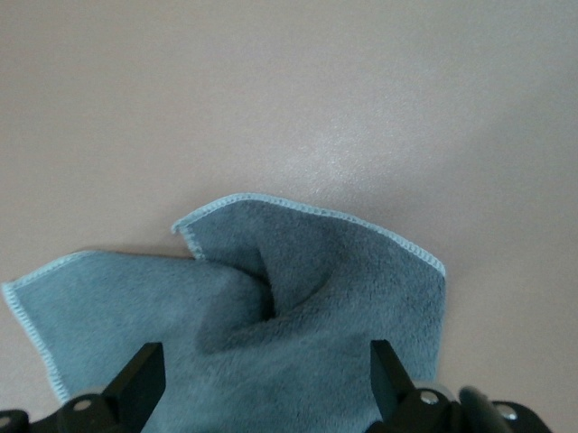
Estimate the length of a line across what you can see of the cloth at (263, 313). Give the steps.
Real size ~ 24.8 cm
Edge pixels: (14, 313), (443, 313)
Size in the image = 443 - 14 = 429 px
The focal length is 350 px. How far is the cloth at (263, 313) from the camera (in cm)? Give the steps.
Depth = focal length * real size / size in the image = 350 * 24.8 / 429 = 20.2 cm
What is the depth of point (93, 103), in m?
0.202
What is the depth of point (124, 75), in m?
0.201
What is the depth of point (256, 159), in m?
0.200
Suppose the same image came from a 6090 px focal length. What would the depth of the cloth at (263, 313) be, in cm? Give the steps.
Depth = focal length * real size / size in the image = 6090 * 24.8 / 429 = 352.1 cm
